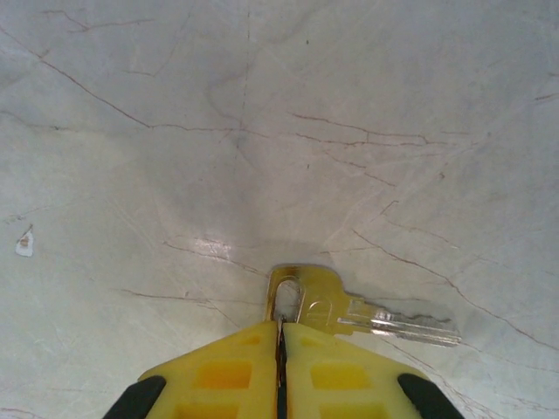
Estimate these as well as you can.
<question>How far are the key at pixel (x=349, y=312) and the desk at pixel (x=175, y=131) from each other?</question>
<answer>6.6 centimetres</answer>
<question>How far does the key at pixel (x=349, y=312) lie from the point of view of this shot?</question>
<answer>9.3 centimetres</answer>
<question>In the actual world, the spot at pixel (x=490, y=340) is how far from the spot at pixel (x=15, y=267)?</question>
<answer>13.9 centimetres</answer>
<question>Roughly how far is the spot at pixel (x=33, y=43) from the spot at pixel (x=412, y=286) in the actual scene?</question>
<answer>11.2 centimetres</answer>
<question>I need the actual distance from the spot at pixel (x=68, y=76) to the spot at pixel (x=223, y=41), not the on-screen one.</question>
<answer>4.0 centimetres</answer>
